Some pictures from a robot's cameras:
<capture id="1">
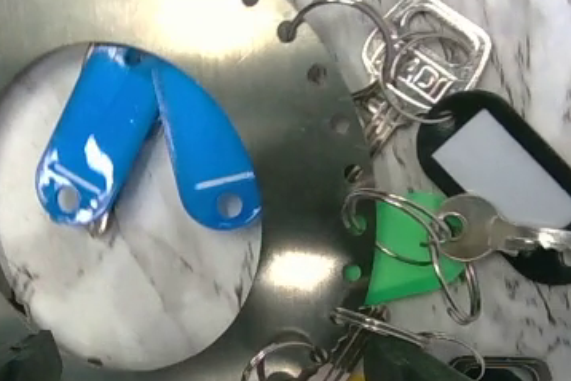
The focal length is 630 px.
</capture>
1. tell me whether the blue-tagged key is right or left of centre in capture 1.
Left
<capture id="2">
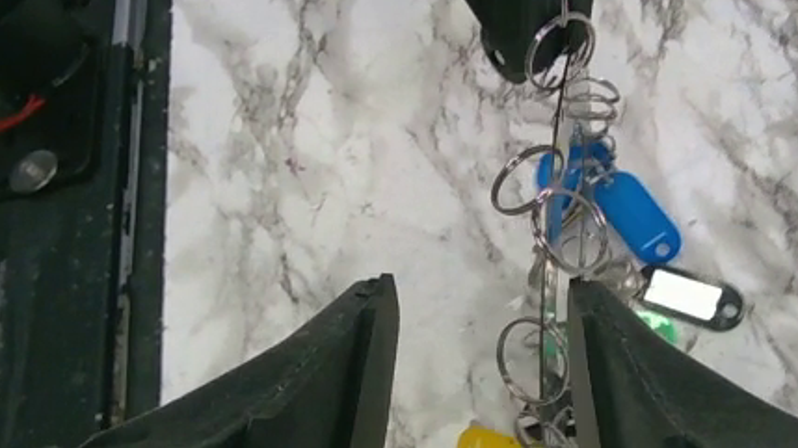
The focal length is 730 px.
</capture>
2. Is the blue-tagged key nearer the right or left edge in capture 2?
Right
